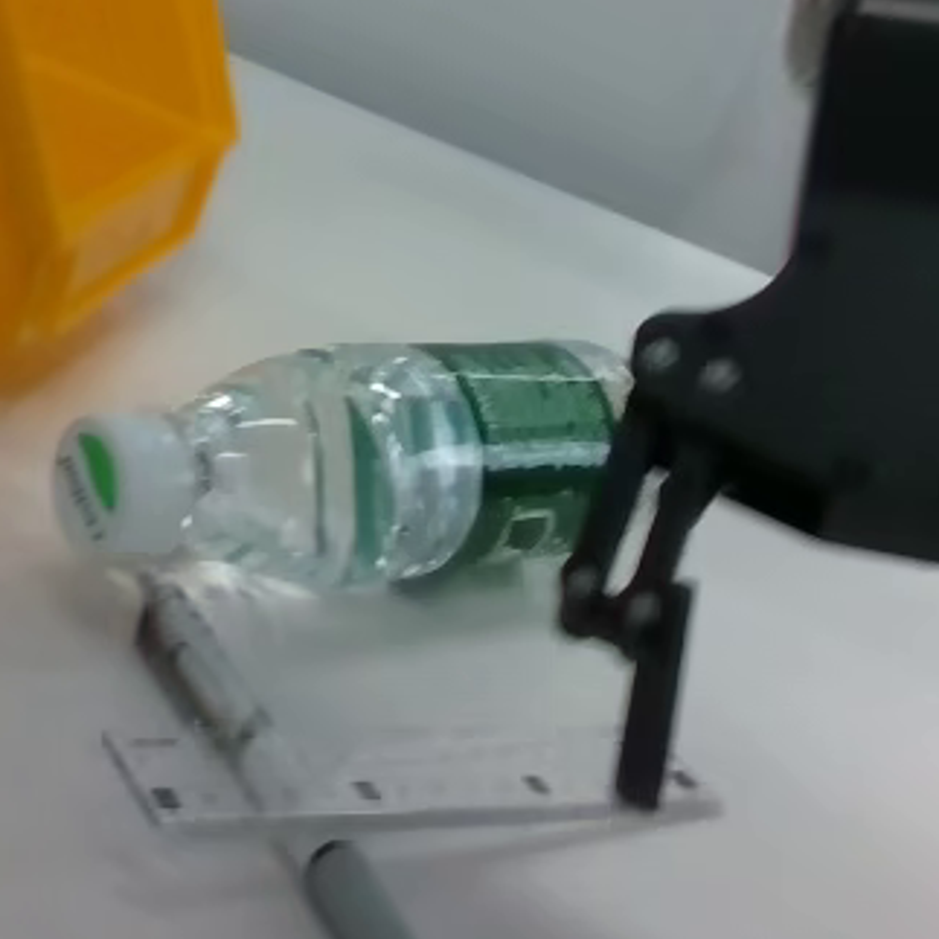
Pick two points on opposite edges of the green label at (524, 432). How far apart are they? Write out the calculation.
Actual size ≈ 5.6 cm
Edge pixels: (514, 345), (539, 555)
Size in the image = sqrt((539 - 514)^2 + (555 - 345)^2) = 211 px
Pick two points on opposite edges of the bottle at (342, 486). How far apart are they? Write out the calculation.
Actual size ≈ 5.9 cm
Edge pixels: (339, 347), (345, 585)
Size in the image = sqrt((345 - 339)^2 + (585 - 347)^2) = 238 px
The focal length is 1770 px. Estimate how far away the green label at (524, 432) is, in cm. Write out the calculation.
Distance = focal length * actual size / size in the image = 1770 * 5.6 / 211 = 47.0 cm
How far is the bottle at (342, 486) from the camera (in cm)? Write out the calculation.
Distance = focal length * actual size / size in the image = 1770 * 5.9 / 238 = 43.9 cm
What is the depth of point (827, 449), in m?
0.298
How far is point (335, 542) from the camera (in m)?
0.419
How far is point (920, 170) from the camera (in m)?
0.322
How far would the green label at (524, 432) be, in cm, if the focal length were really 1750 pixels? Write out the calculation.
Distance = focal length * actual size / size in the image = 1750 * 5.6 / 211 = 46.4 cm
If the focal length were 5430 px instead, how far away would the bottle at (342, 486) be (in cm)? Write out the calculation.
Distance = focal length * actual size / size in the image = 5430 * 5.9 / 238 = 134.6 cm
